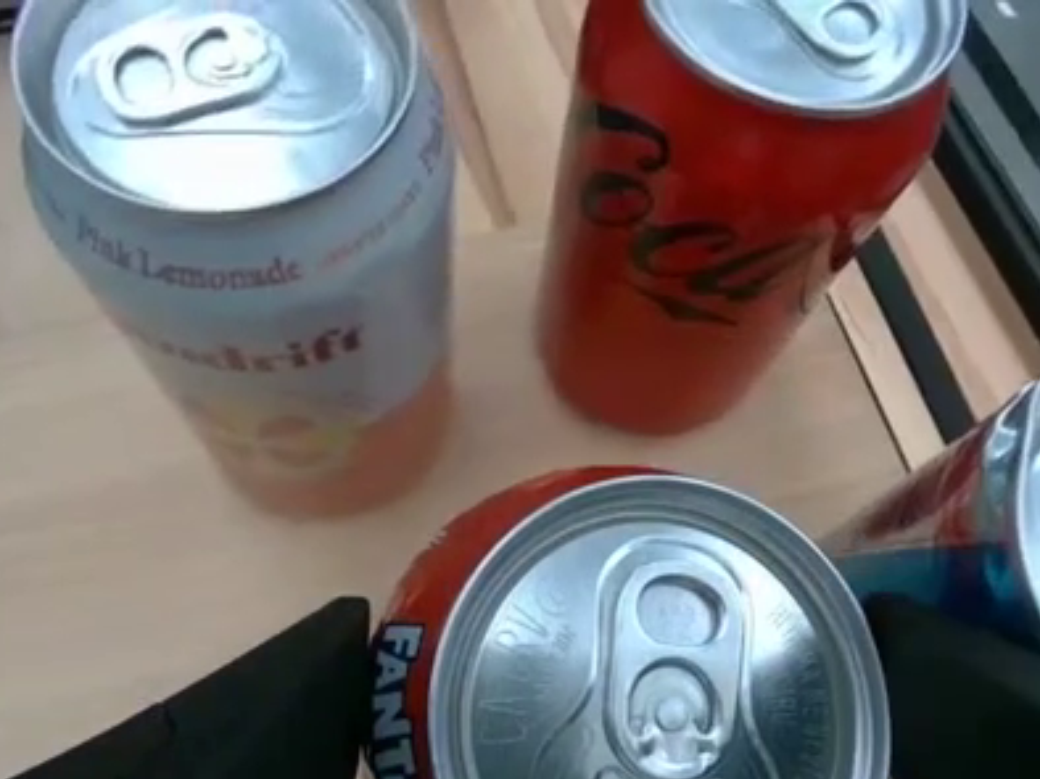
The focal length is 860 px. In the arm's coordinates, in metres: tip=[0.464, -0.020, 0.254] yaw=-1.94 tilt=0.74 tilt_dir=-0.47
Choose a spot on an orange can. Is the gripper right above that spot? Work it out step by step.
Orange can: at (626, 714)
Where the gripper would land: (632, 626)
Error right in the picture ≈ -0.004 m
Error up in the picture ≈ -0.012 m
Picture right, in the arm's axes = (cos(yaw), sin(yaw)) = (cos(-1.94), sin(-1.94)) = (-0.361, -0.933)
Picture up, in the arm's axes = (-sin(yaw), cos(yaw)) = (0.933, -0.361)
Move = error right * picture right + error up * picture up = -0.004 * (-0.361, -0.933) + (-0.012) * (0.933, -0.361) = (-0.010, 0.008) m
Goal = tip + move = (0.464, -0.020) + (-0.010, 0.008) = (0.454, -0.012) m
Distance to move = sqrt((-0.010)^2 + 0.008^2) = 0.013 m
Lined up (within 0.02 m)? 0.013 < 0.02, so yes
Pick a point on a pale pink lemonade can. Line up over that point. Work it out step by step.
Pale pink lemonade can: at (225, 223)
Where the gripper would land: (632, 626)
Error right in the picture ≈ -0.055 m
Error up in the picture ≈ 0.051 m
Picture right, in the arm's axes = (cos(yaw), sin(yaw)) = (cos(-1.94), sin(-1.94)) = (-0.361, -0.933)
Picture up, in the arm's axes = (-sin(yaw), cos(yaw)) = (0.933, -0.361)
Move = error right * picture right + error up * picture up = -0.055 * (-0.361, -0.933) + 0.051 * (0.933, -0.361) = (0.067, 0.033) m
Goal = tip + move = (0.464, -0.020) + (0.067, 0.033) = (0.531, 0.013) m
Distance to move = sqrt(0.067^2 + 0.033^2) = 0.075 m
Lined up to begin with (within 0.02 m)? 0.075 >= 0.02, so no
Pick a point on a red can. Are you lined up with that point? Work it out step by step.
Red can: at (727, 186)
Where the gripper would land: (632, 626)
Error right in the picture ≈ 0.018 m
Error up in the picture ≈ 0.071 m
Picture right, in the arm's axes = (cos(yaw), sin(yaw)) = (cos(-1.94), sin(-1.94)) = (-0.361, -0.933)
Picture up, in the arm's axes = (-sin(yaw), cos(yaw)) = (0.933, -0.361)
Move = error right * picture right + error up * picture up = 0.018 * (-0.361, -0.933) + 0.071 * (0.933, -0.361) = (0.060, -0.042) m
Goal = tip + move = (0.464, -0.020) + (0.060, -0.042) = (0.524, -0.062) m
Distance to move = sqrt(0.060^2 + (-0.042)^2) = 0.073 m
Lined up (within 0.02 m)? 0.073 >= 0.02, so no
